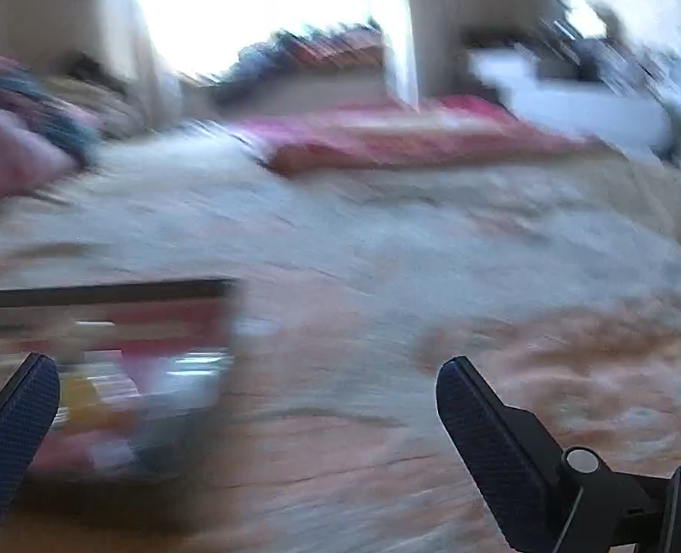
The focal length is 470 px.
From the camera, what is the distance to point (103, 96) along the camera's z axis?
2.061 metres

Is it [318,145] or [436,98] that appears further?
[436,98]

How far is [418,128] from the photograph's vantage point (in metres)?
1.154

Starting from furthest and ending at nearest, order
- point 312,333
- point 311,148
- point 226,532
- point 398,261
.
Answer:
point 311,148 > point 398,261 > point 312,333 > point 226,532

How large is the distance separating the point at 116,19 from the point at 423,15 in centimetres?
189.9

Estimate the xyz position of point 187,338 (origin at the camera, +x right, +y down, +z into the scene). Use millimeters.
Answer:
(-118, 50, 350)

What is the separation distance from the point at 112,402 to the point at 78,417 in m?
0.022

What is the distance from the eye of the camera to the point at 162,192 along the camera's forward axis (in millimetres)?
807

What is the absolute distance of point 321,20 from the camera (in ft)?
10.226

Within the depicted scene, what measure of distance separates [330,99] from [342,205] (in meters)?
2.378

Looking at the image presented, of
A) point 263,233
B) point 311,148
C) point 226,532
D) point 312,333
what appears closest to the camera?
point 226,532

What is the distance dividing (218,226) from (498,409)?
56.3 cm

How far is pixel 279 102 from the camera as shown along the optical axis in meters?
2.744

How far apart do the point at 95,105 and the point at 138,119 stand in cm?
37.0

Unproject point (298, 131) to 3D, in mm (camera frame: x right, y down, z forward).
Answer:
(-118, -431, 1340)

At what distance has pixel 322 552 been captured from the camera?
0.560ft

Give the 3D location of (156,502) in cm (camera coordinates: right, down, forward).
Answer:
(-7.3, 9.9, 17.2)

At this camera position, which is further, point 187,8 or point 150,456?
point 187,8

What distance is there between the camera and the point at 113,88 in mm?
2288

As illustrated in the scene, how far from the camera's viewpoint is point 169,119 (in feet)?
8.308

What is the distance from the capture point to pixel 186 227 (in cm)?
61.7

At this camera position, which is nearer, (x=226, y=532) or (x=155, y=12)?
(x=226, y=532)

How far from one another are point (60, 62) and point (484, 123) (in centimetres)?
250.0
